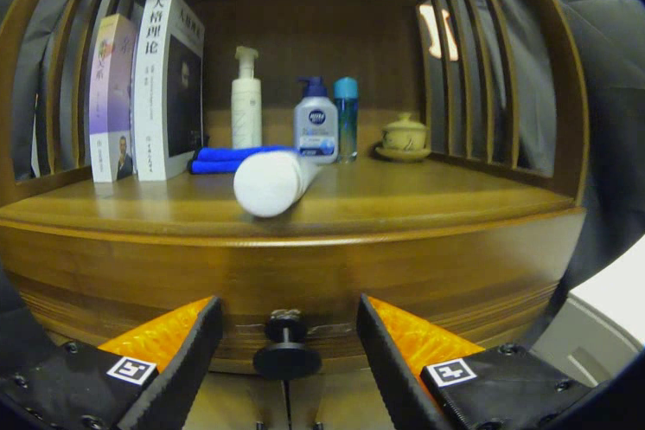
Compare the countertop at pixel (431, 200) with the folded blue cloth: which one is closer to the camera? Answer in JSON. Answer: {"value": "countertop"}
I'm wondering whether the white tube is less wide than 2 centimetres. Answer in JSON. Answer: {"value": false}
The lidded cup and the white tube: which one is nearer to the camera? Answer in JSON. Answer: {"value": "white tube"}
Estimate how far from the lens the squat dispenser is. Measure in centimeters. Answer in JSON. Answer: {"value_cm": 38.1}
What's the camera's distance to the slim blue bottle at pixel (347, 117), in centimeters? Answer in JSON. Answer: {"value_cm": 40.5}
